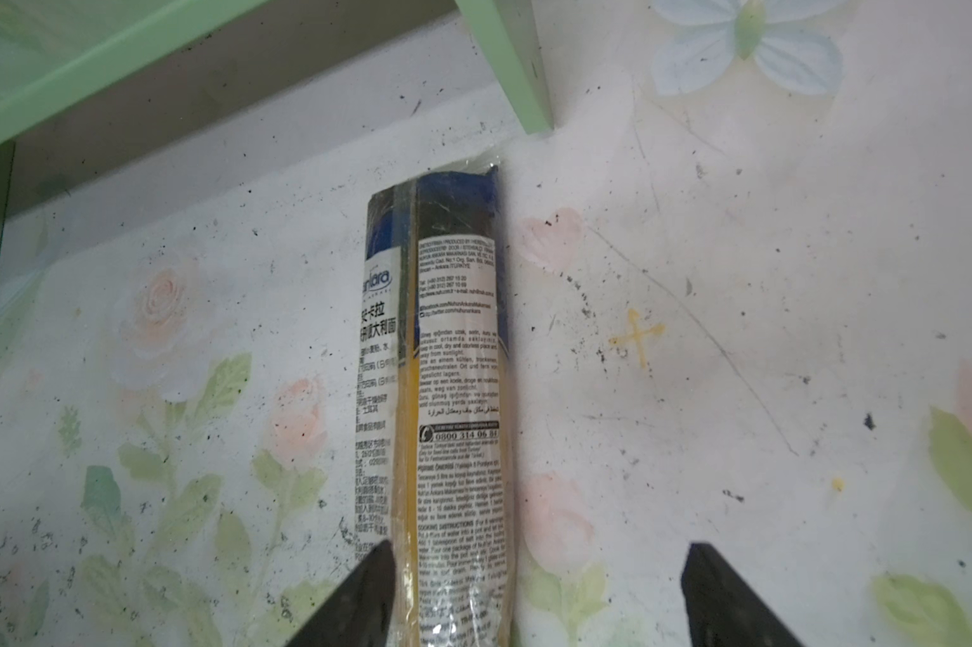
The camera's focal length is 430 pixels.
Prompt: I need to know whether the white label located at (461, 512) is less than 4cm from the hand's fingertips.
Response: No

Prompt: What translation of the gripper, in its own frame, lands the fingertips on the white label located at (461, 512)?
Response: 3.5cm left / 5.7cm down / 6.1cm forward

